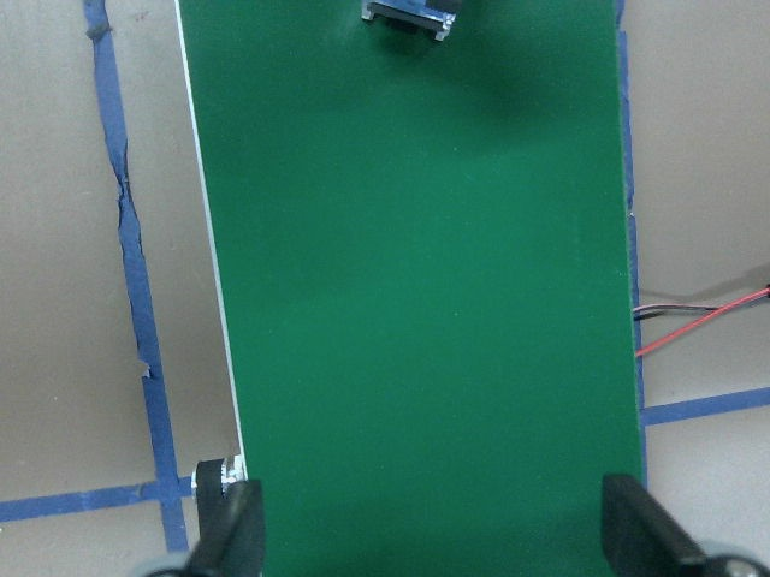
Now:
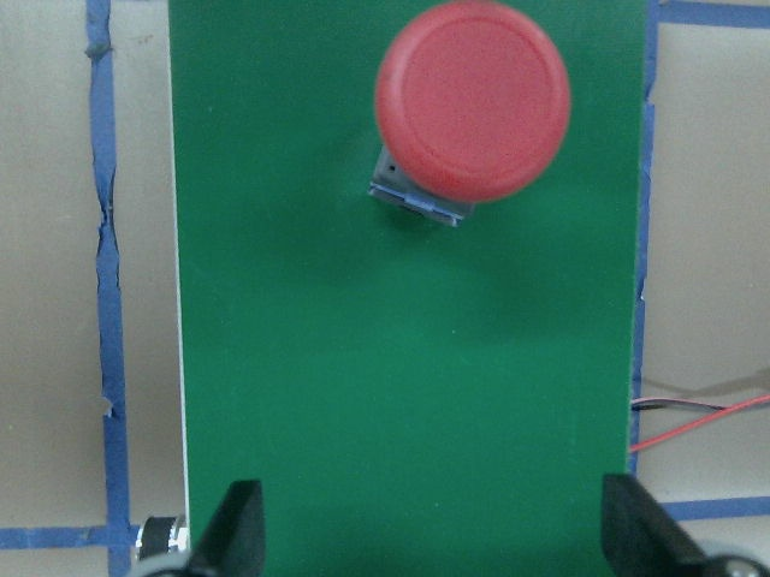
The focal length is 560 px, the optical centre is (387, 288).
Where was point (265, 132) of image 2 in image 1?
[273, 78]
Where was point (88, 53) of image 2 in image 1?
[89, 34]
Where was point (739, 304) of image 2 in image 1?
[722, 210]
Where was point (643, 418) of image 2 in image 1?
[643, 324]
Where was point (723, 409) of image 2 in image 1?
[718, 309]
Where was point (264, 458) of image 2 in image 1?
[305, 379]
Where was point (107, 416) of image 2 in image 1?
[146, 377]
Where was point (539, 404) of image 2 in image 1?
[549, 304]
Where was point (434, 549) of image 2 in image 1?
[469, 447]
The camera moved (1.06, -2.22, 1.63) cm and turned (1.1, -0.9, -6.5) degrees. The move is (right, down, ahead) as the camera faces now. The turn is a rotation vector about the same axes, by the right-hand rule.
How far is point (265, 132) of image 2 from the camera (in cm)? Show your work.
Match in image 1: (273, 78)
Lens distortion: small
With the camera's turn undone = (273, 78) rotated by (-1.1, 0.9, 6.5) degrees = (307, 80)
Parallax in y = 80 - 132 = -52 px
Pixels from centre = 80 - 288 = -208 px
Depth = (focal length × move down - pixels from centre × move ahead) / parallax = (560 × (-2.22) - (-208) × 1.63) / (-52) = (-1243.2 - (-339.04)) / (-52) = -904.16 / (-52) = 17.4 cm
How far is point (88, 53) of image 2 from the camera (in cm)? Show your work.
Match in image 1: (89, 34)
Lens distortion: small
With the camera's turn undone = (89, 34) rotated by (-1.1, 0.9, 6.5) degrees = (132, 18)
Parallax in x = 132 - 88 = 44 px
Pixels from centre = 132 - 387 = -255 px
Depth = (focal length × move right - pixels from centre × move ahead) / parallax = (560 × 1.06 - (-255) × 1.63) / 44 = (593.6 - (-415.65)) / 44 = 1009.25 / 44 = 22.9 cm
